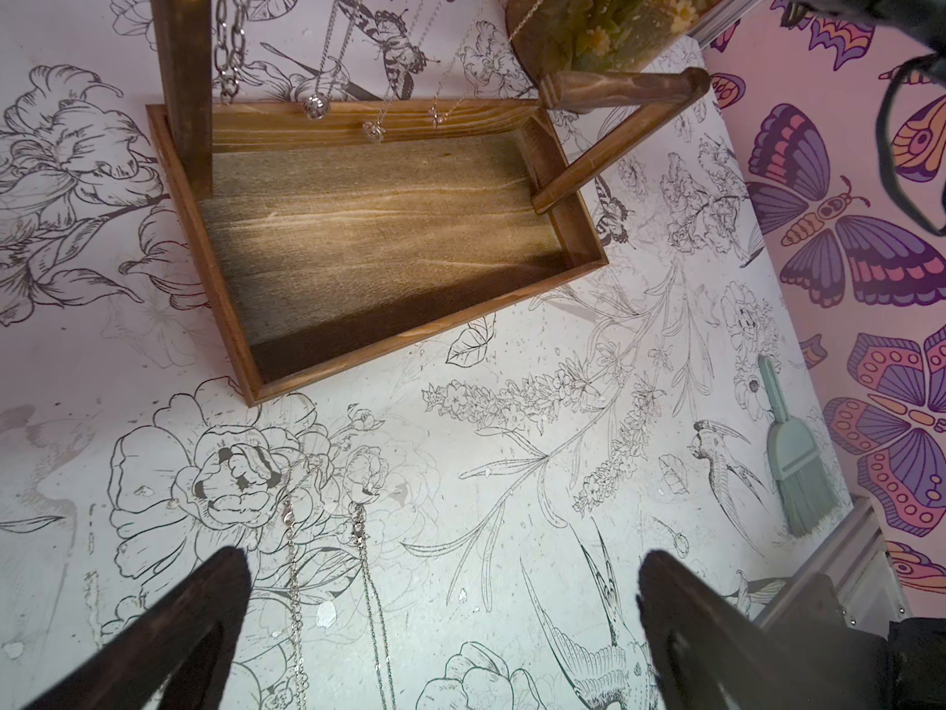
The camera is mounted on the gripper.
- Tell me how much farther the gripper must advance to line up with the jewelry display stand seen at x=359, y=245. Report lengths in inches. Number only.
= 8.4
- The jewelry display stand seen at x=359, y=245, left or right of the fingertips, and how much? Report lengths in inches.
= left 2.4
